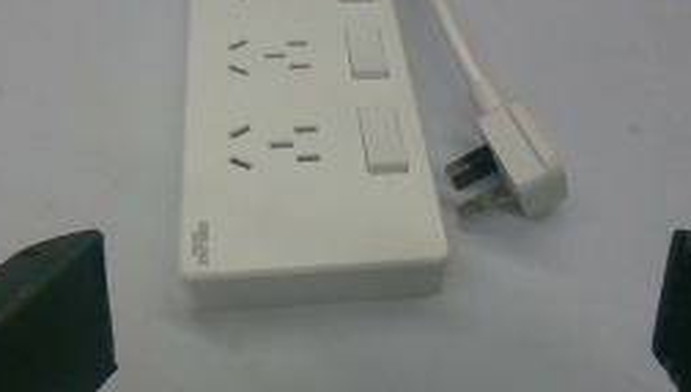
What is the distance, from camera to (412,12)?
0.952 ft

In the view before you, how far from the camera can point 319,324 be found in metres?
0.198

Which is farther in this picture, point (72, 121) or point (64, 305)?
point (72, 121)

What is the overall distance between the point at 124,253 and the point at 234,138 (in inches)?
2.24

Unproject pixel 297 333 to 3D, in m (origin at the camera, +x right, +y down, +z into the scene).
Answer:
(-0.016, 0.045, 0.196)

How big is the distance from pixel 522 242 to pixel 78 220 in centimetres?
16.3

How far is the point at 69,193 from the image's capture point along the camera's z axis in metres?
0.222

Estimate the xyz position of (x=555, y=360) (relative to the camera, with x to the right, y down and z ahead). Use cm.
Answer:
(6.8, 5.4, 19.5)

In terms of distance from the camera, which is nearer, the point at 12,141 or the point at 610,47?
the point at 12,141

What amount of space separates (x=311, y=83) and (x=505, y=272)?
0.327ft

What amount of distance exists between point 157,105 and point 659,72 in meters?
0.223

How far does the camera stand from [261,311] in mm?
199

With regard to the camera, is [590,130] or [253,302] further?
[590,130]

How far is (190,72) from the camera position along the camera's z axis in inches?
8.97

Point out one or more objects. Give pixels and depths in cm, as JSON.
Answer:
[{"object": "plug", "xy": [519, 163], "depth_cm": 19.9}, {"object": "strip", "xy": [302, 94], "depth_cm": 22.3}]

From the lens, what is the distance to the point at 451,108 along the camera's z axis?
0.256 meters

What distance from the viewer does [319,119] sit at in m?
0.217

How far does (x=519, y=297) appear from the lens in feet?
0.680
